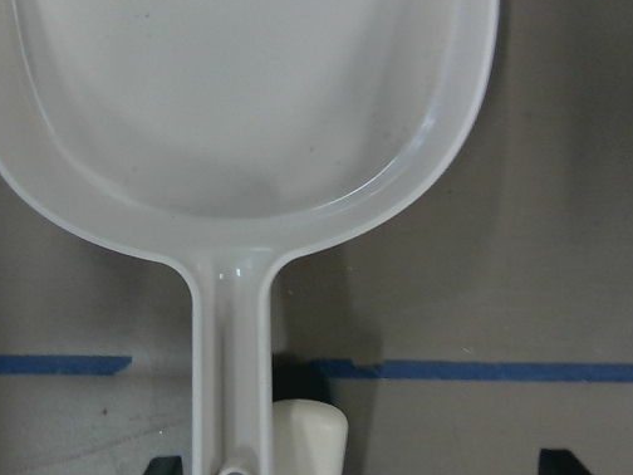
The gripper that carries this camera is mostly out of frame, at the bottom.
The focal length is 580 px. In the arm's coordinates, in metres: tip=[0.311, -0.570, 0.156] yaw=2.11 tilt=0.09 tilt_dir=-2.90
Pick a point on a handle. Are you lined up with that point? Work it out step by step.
Handle: pixel (232, 463)
Going straight down, the gripper lands at: (329, 359)
Offset right in the picture ≈ -0.042 m
Offset up in the picture ≈ -0.024 m
Picture right, in the arm's axes = (cos(yaw), sin(yaw)) = (cos(2.11), sin(2.11)) = (-0.513, 0.858)
Picture up, in the arm's axes = (-sin(yaw), cos(yaw)) = (-0.858, -0.513)
Move = offset right · picture right + offset up · picture up = -0.042 · (-0.513, 0.858) + (-0.024) · (-0.858, -0.513) = (0.042, -0.024) m
Target = tip + move = (0.311, -0.570) + (0.042, -0.024) = (0.353, -0.594) m
Length of the move = √(0.042² + (-0.024)²) = 0.048 m
Lined up (within 0.02 m)? 0.048 ≥ 0.02, so no
